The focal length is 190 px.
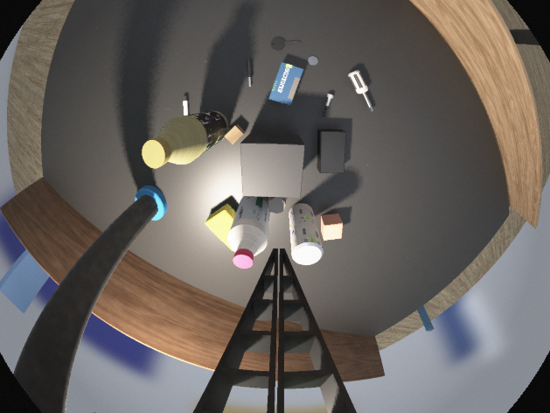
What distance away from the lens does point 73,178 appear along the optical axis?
381mm

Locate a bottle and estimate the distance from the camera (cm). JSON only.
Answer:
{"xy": [185, 138], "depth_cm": 19.2}

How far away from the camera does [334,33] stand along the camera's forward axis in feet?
0.77

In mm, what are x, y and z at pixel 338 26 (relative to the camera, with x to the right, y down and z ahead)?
(115, -323, 227)

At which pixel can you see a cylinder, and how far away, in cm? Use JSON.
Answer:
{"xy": [276, 204], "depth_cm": 34.8}

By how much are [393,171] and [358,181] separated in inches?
3.48

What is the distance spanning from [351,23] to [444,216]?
55.5 centimetres

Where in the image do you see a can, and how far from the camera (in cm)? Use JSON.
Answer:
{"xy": [304, 235], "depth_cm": 31.2}

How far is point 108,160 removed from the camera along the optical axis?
35.9 cm

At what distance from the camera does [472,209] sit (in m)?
0.41

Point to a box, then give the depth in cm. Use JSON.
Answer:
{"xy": [272, 165], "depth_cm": 27.7}

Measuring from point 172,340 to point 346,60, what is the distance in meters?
0.77

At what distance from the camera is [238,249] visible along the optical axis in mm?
281

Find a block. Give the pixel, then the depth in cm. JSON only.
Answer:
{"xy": [330, 150], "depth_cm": 32.2}

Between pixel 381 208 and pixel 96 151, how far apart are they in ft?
2.46

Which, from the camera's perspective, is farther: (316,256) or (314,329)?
(316,256)

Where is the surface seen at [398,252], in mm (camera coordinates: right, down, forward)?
(369, 137, 487)

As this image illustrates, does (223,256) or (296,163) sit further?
(223,256)

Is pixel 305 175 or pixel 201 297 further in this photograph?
pixel 201 297

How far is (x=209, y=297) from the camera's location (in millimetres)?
582

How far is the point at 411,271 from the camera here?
53.7 centimetres

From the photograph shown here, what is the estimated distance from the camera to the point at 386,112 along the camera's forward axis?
305 millimetres
